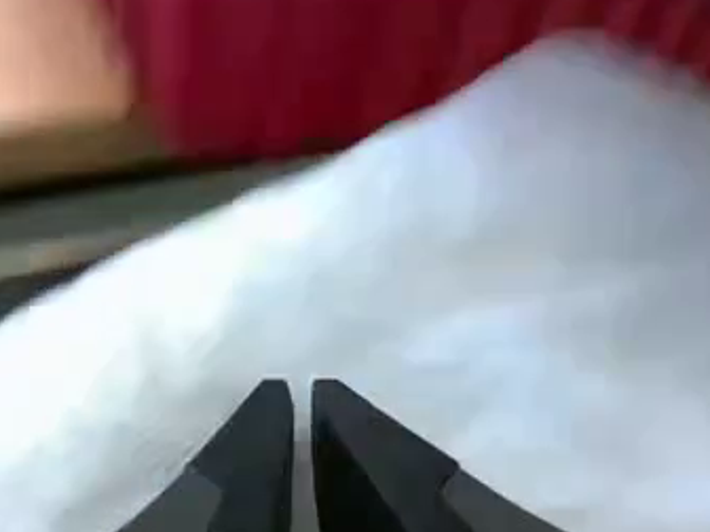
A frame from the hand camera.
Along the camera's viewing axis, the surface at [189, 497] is 0.06 meters out.
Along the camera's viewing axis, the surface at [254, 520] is 0.06 meters out.
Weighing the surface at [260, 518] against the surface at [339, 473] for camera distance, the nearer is the surface at [260, 518].
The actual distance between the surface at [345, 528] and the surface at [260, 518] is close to 0.02 meters.
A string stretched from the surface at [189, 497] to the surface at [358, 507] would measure 0.02 meters.
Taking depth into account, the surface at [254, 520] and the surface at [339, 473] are 0.02 meters apart.
